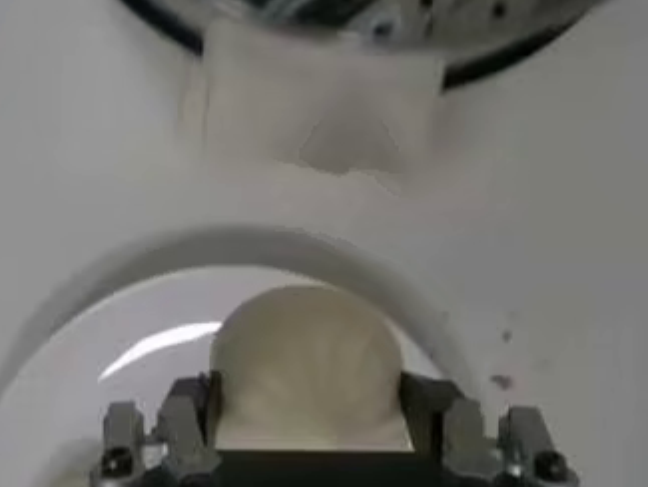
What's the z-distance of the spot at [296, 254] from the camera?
Approx. 42.4 cm
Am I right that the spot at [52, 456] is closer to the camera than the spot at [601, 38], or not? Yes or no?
Yes
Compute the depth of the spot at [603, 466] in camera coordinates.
Approx. 45.2 cm
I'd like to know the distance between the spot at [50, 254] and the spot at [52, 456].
Approx. 12.3 cm
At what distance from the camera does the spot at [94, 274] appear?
Approx. 40.5 cm
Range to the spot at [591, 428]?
Approx. 45.1 cm
